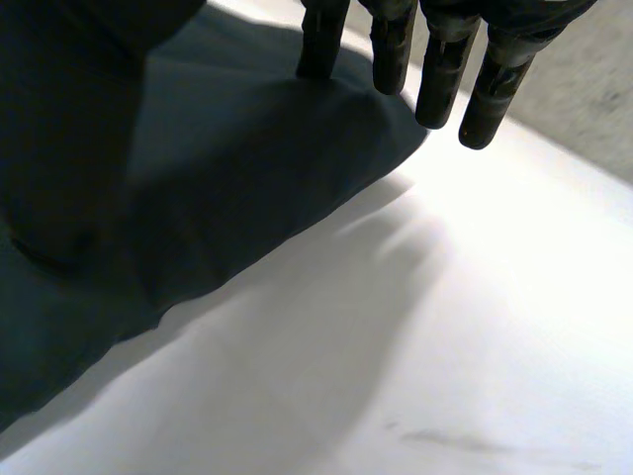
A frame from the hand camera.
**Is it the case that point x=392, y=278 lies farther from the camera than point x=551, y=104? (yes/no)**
no

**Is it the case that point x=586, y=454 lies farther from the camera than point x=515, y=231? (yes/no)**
no

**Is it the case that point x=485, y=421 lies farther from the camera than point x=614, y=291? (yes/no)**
no

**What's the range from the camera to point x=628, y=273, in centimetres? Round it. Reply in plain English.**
In this image, the depth of point x=628, y=273 is roughly 28 centimeters.

